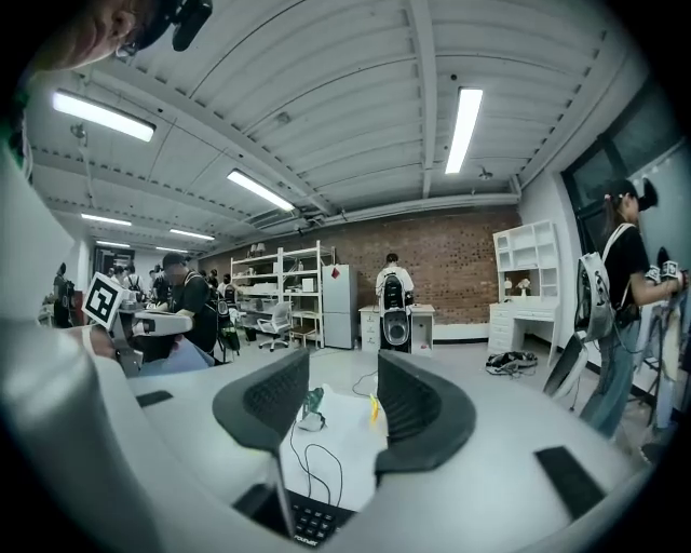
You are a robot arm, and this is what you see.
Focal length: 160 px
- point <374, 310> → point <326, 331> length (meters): 0.96
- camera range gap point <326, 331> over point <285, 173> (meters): 0.79
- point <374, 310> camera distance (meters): 2.67
